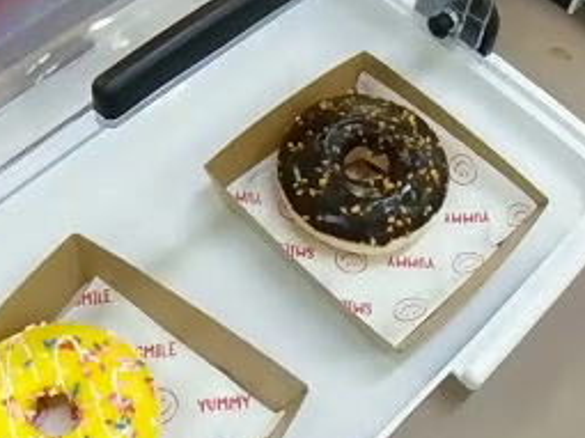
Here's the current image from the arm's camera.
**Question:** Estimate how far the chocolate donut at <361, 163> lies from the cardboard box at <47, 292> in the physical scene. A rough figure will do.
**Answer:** Roughly 18 cm in a straight line.

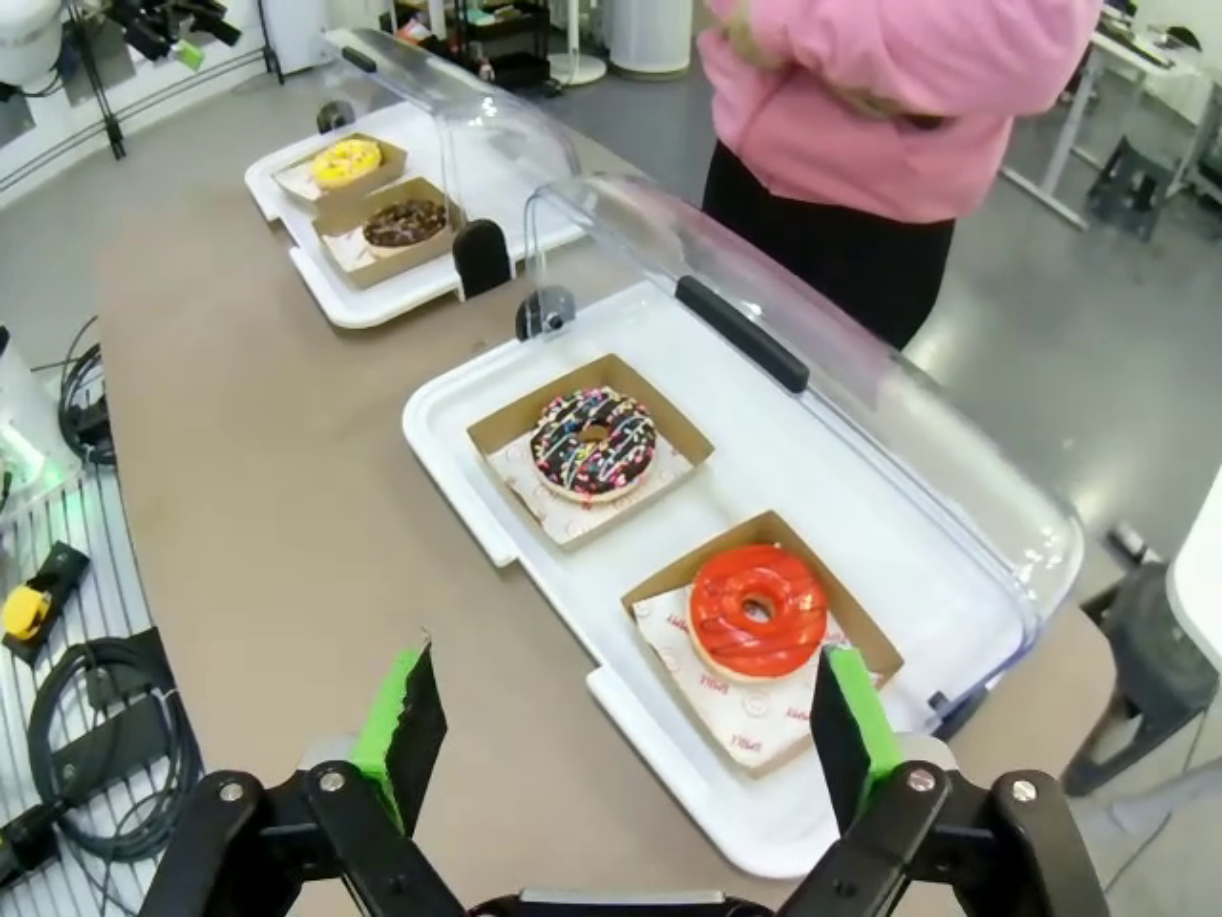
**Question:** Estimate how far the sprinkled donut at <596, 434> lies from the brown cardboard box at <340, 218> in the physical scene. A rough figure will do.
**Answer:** Roughly 43 cm in a straight line.

